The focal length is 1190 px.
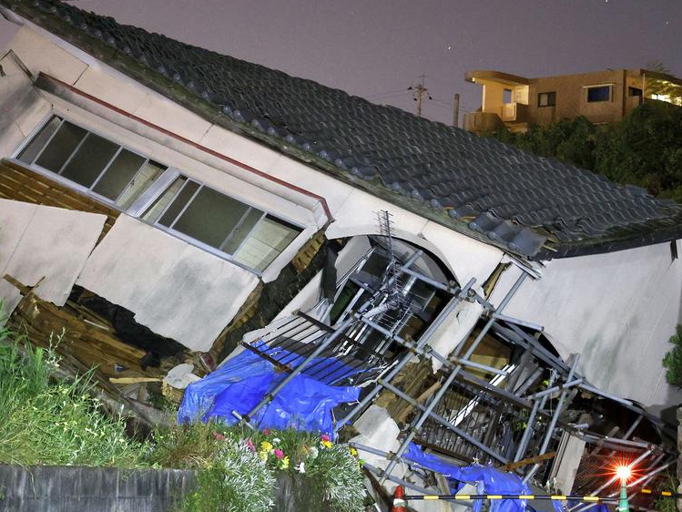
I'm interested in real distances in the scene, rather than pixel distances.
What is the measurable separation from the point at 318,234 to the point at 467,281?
7.49 ft

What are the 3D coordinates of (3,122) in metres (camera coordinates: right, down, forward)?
(-5.22, -2.06, 18.17)

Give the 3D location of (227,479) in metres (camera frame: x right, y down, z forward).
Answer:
(-1.08, 2.13, 11.31)

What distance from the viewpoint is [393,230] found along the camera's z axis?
1694 centimetres

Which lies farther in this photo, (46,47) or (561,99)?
(561,99)

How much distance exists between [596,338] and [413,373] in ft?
11.2

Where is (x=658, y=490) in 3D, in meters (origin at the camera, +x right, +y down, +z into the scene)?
(4.18, 3.09, 15.88)

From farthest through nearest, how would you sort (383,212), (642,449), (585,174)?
(585,174) → (642,449) → (383,212)

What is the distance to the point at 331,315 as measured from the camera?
18564 mm

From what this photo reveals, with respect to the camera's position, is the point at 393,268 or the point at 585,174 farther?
the point at 585,174

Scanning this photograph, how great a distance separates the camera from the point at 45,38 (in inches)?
700

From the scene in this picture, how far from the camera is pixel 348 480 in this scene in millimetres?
14362

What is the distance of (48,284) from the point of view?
57.5 ft

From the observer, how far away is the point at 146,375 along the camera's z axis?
1689 centimetres

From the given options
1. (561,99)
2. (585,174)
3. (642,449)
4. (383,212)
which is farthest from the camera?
(561,99)

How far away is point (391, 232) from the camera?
16919 mm

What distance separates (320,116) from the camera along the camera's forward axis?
68.1ft

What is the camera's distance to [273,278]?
57.3 ft

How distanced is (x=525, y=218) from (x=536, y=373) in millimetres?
3324

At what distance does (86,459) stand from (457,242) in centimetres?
828

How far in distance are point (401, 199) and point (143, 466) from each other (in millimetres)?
7303

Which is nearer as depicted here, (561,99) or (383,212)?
(383,212)

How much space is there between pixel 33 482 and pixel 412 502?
8521 millimetres
